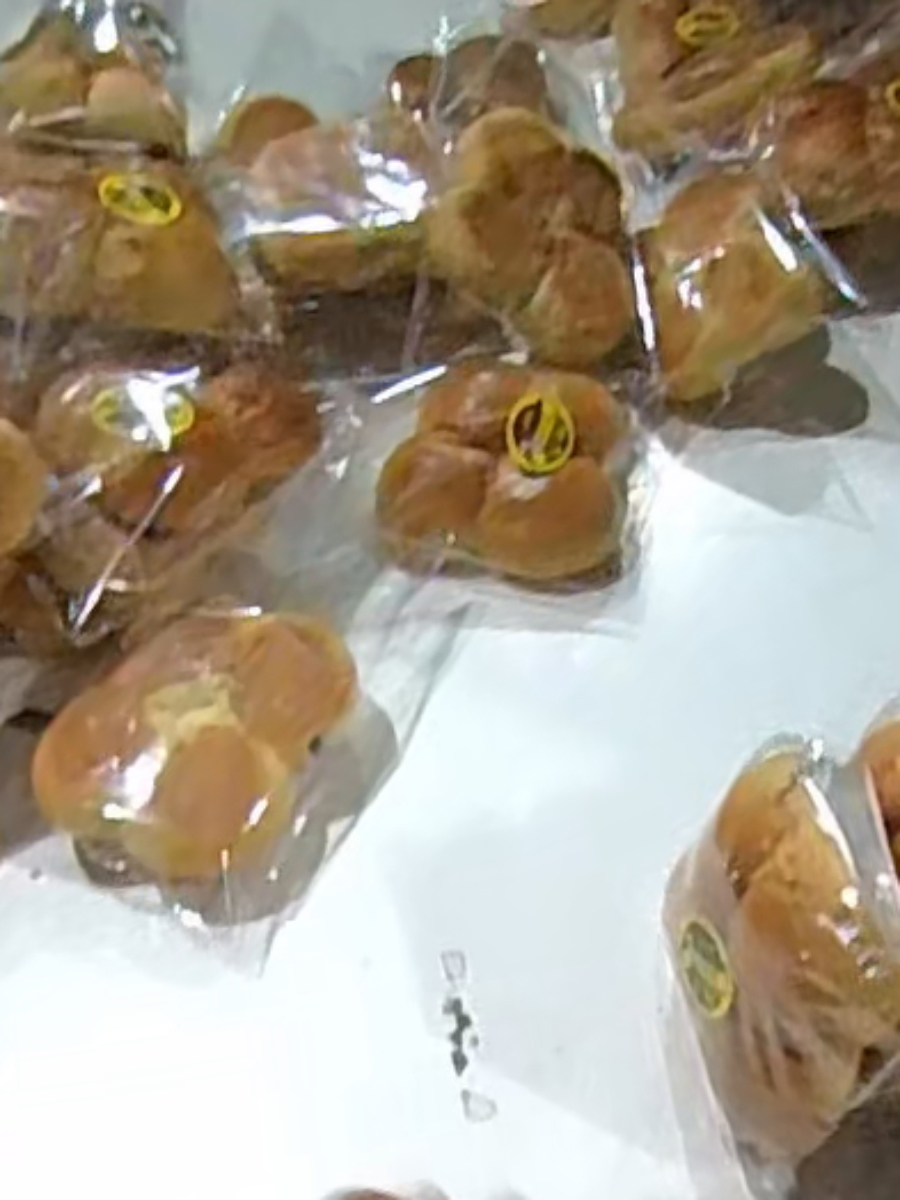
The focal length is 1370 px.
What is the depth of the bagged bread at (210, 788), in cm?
53.8
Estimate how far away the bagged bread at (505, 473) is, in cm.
62.6
